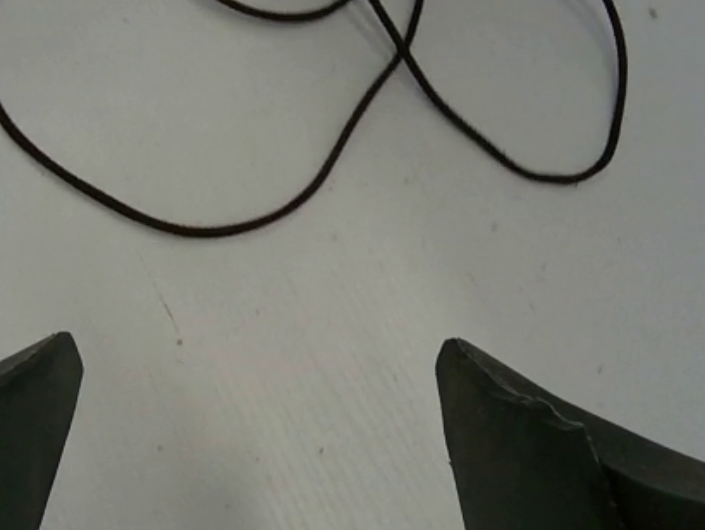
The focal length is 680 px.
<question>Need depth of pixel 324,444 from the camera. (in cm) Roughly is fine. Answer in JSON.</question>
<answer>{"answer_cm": 28}</answer>
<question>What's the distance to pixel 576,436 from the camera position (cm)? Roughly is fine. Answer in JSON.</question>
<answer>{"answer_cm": 9}</answer>
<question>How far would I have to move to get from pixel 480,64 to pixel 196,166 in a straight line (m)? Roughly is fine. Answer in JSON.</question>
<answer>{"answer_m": 0.17}</answer>
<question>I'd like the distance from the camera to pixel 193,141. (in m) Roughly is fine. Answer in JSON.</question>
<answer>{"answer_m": 0.30}</answer>
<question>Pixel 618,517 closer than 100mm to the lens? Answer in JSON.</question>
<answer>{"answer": true}</answer>
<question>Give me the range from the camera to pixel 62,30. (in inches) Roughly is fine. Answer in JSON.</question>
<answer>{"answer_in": 12}</answer>
